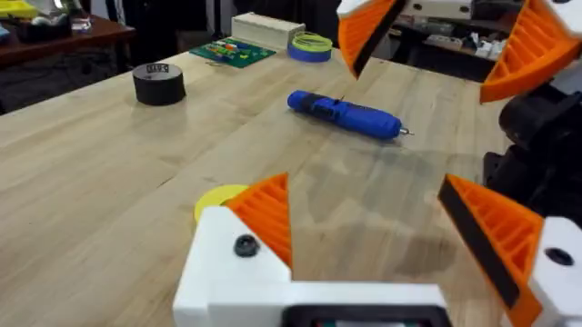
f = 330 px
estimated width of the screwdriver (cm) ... 4.6
